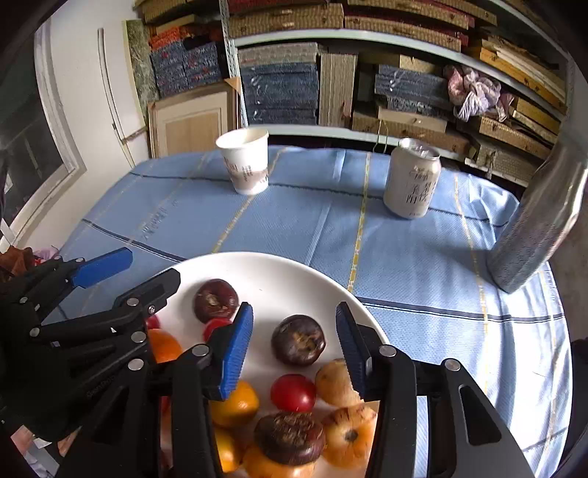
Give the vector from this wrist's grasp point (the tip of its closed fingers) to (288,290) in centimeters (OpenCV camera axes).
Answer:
(-0.7, -0.3, 6.1)

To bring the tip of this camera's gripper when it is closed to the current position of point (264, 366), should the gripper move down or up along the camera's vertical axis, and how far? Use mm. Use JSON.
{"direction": "down", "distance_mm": 55}

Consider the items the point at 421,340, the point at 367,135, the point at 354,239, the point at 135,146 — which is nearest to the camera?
the point at 421,340

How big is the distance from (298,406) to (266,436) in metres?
0.034

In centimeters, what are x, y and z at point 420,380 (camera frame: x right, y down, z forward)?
(4.6, 4.8, 6.4)

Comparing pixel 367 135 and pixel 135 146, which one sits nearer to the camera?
pixel 367 135

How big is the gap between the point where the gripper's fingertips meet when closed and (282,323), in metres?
0.039

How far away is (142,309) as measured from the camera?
0.310 feet

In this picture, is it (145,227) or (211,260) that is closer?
(211,260)

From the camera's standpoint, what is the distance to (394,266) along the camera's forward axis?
223 millimetres

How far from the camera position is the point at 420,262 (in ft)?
0.732

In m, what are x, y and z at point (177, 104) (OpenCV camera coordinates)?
(-0.657, -0.814, 0.935)

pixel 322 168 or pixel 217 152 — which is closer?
pixel 322 168

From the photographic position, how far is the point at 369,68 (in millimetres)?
795

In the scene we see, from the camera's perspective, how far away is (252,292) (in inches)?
7.76

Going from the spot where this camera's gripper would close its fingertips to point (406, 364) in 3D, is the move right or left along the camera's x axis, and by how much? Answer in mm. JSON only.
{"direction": "right", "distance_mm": 39}

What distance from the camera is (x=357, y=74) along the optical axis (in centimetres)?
81.3

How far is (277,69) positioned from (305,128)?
351 mm

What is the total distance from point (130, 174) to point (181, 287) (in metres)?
0.433

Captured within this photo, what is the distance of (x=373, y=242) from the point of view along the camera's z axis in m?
0.247

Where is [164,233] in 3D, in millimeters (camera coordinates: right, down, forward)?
(-184, -25, 280)

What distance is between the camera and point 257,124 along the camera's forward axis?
3.550ft

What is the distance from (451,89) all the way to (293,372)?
115.3cm

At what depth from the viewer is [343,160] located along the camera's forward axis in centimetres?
35.5

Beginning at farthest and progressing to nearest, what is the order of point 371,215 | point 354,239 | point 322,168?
point 322,168
point 371,215
point 354,239

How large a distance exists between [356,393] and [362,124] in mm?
1112

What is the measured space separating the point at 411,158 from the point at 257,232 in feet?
0.659
